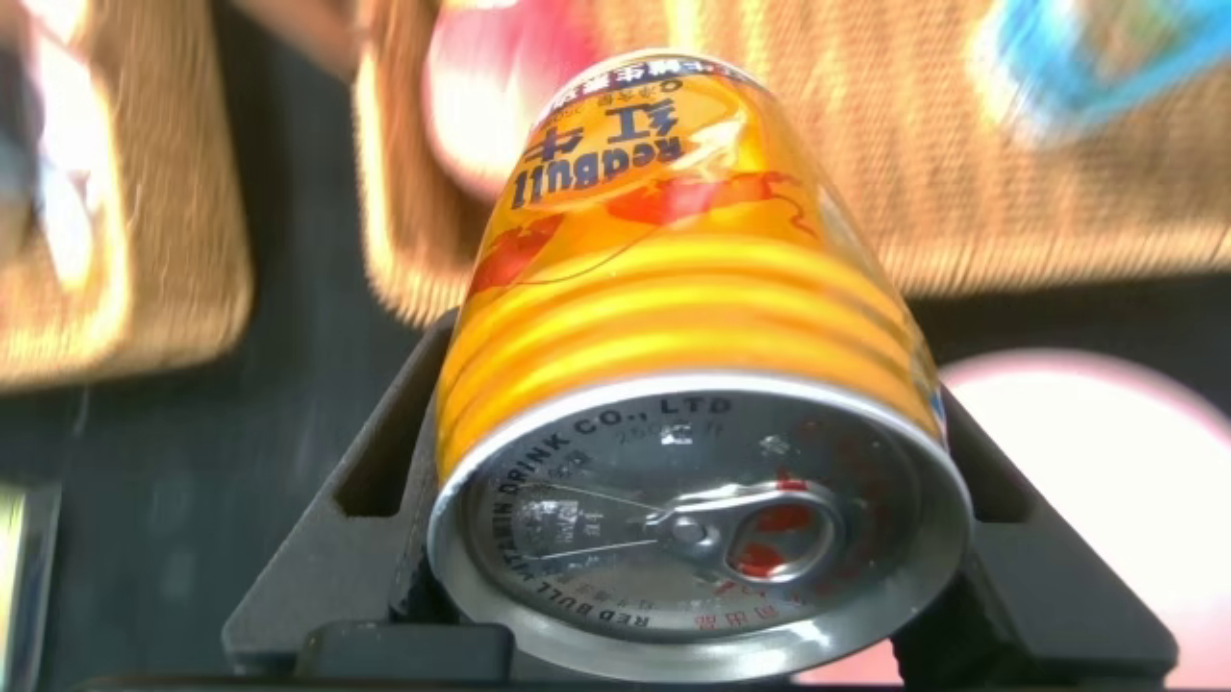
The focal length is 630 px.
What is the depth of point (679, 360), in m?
0.064
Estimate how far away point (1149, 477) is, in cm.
24.7
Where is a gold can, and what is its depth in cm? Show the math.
Pixel: (703, 508)
Edge pixels: (449, 354), (935, 382)
Size in the image = √((935 − 449)² + (382 − 354)²) = 487 px
Actual size ≈ 6.1 cm
Distance from the camera = focal length × actual size ÷ size in the image = 630 × 6.1 ÷ 487 = 7.9 cm
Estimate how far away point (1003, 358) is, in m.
0.254
